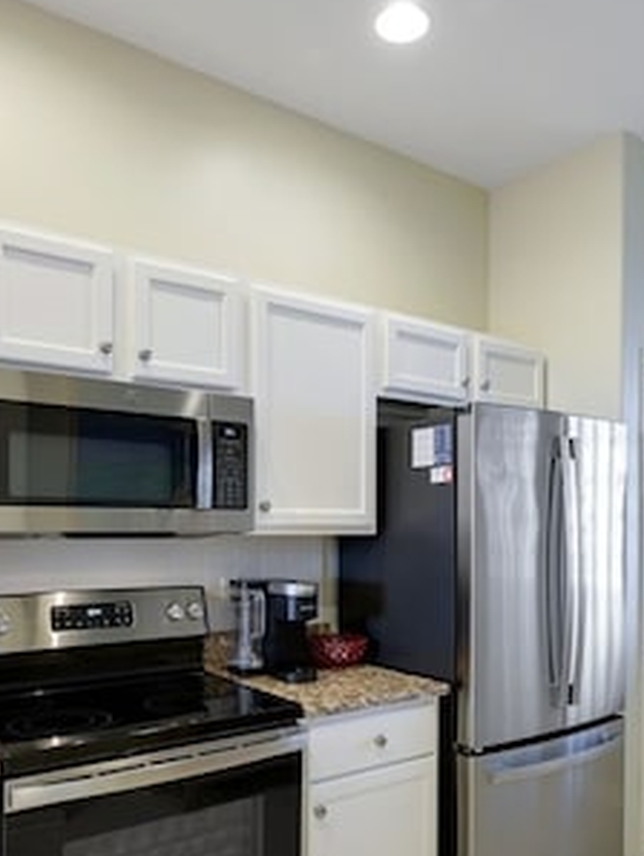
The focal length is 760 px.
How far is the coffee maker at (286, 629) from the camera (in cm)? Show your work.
Endpoints: (291, 580), (286, 680)
Physical size: about 33.6 cm
Size in the image = sqrt((291 - 286)^2 + (680 - 580)^2) = 100 px
Distance from the camera = focal length * physical size / size in the image = 760 * 33.6 / 100 = 255.4 cm
